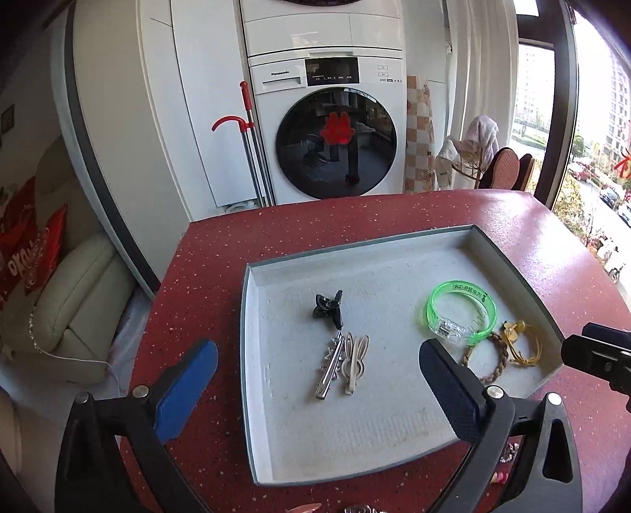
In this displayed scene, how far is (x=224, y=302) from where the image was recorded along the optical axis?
26.8 centimetres

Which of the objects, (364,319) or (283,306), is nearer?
(364,319)

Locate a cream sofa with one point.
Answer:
(75, 292)

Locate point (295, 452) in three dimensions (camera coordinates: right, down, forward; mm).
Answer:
(-17, 139, 147)

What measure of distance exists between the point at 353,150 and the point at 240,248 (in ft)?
2.506

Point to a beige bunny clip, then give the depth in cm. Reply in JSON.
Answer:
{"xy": [355, 363], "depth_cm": 19.2}

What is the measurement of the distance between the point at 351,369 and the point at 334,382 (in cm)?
1.8

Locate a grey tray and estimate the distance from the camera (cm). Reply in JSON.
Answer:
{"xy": [245, 355], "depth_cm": 18.4}

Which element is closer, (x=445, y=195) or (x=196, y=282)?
(x=196, y=282)

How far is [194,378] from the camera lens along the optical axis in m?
0.083

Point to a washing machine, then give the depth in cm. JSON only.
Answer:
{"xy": [327, 130], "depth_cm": 82.0}

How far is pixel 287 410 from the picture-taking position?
17.3 centimetres

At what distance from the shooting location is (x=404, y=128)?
2.800 feet

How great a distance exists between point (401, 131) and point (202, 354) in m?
1.065

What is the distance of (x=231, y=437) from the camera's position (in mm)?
158

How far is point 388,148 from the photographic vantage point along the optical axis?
2.970 ft

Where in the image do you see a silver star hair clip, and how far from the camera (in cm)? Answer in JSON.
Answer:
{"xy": [329, 369], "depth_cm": 18.9}

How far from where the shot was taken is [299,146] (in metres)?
0.862

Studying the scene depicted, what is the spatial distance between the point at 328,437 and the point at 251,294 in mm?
157

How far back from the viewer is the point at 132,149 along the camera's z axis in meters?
0.491

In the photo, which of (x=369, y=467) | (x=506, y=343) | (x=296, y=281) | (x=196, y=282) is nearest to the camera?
(x=369, y=467)

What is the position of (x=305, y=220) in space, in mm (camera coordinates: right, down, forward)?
(-20, -76, 371)

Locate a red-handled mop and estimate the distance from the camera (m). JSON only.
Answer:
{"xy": [249, 146], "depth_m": 0.658}
